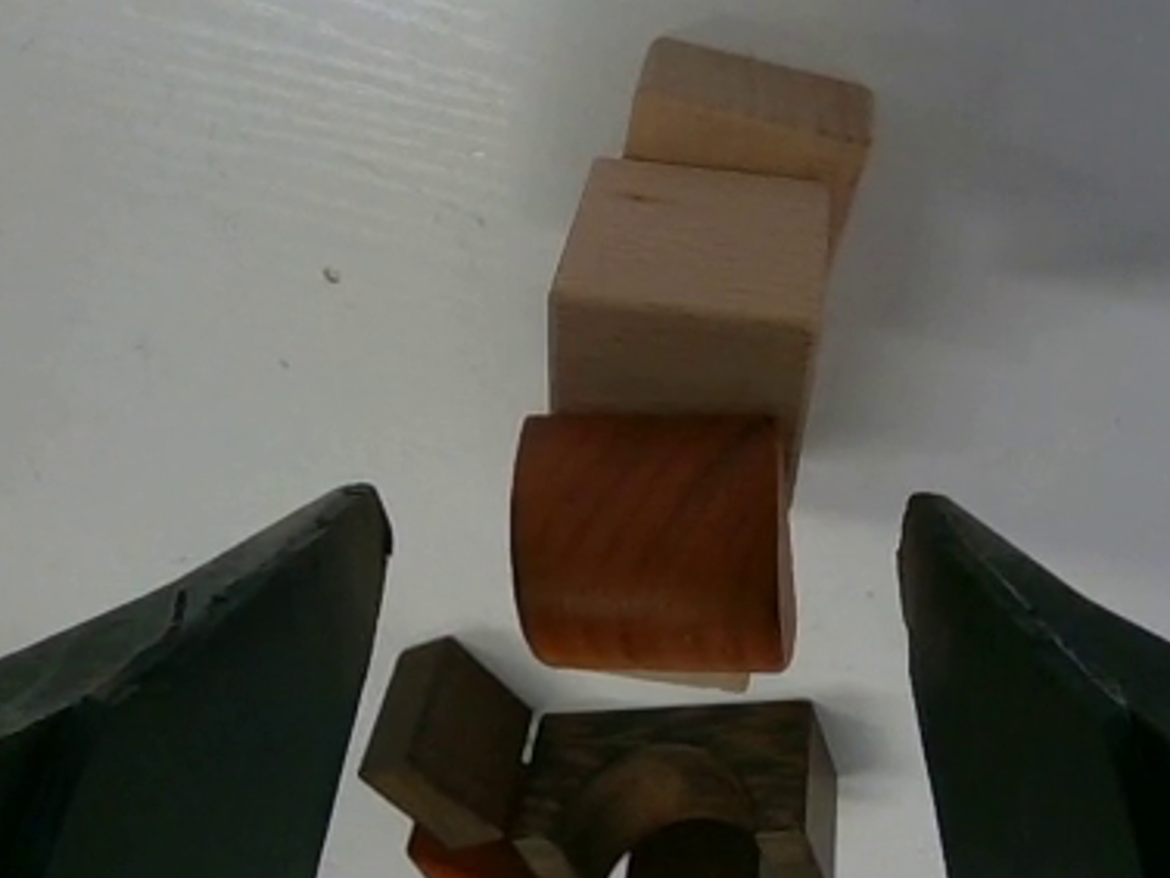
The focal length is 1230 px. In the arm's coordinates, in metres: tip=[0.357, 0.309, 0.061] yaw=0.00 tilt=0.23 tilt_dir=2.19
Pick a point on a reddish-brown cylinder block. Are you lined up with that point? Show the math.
Reddish-brown cylinder block: pixel (645, 515)
Where the gripper would land: (638, 519)
Offset right in the image ~ 0.003 m
Offset up in the image ~ 0.012 m
Image right, in the arm's axes = (cos(yaw), sin(yaw)) = (cos(0.00), sin(0.00)) = (1.000, 0.000)
Image up, in the arm's axes = (-sin(yaw), cos(yaw)) = (0.000, 1.000)
Move = offset right * image right + offset up * image up = 0.003 * (1.000, 0.000) + 0.012 * (0.000, 1.000) = (0.003, 0.012) m
Goal = tip + move = (0.357, 0.309) + (0.003, 0.012) = (0.360, 0.321) m
Length of the move = sqrt(0.003**2 + 0.012**2) = 0.012 m
Lined up (within 0.02 m)? 0.012 < 0.02, so yes
